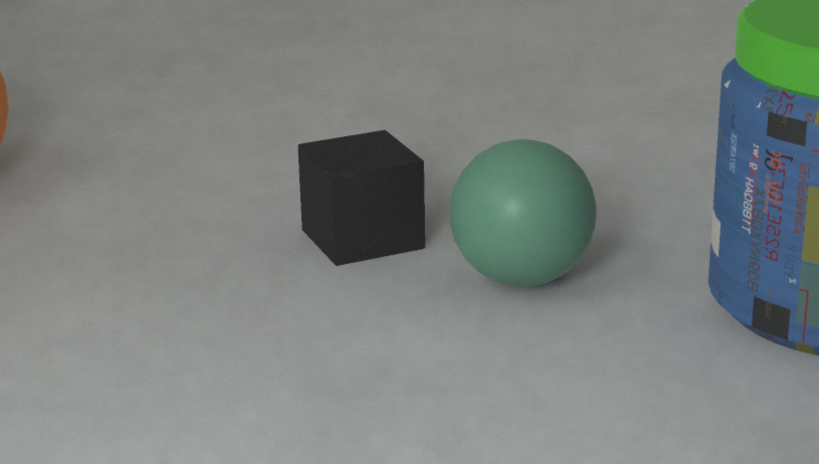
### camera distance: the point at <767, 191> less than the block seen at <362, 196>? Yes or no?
yes

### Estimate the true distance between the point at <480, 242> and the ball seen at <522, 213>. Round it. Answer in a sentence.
The vector from the point at <480, 242> to the ball seen at <522, 213> has a length of 2 centimeters.

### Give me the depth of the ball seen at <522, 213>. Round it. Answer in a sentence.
In this image, the depth of the ball seen at <522, 213> is roughly 50 centimeters.

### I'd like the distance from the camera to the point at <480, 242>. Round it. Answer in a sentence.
The point at <480, 242> lies at roughly 50 centimeters from the camera.

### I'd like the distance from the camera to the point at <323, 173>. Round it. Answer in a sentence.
The point at <323, 173> is at a depth of 54 centimeters.

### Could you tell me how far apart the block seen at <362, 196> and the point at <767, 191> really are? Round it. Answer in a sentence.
The point at <767, 191> lies at a distance from the block seen at <362, 196> of about 14 centimeters.

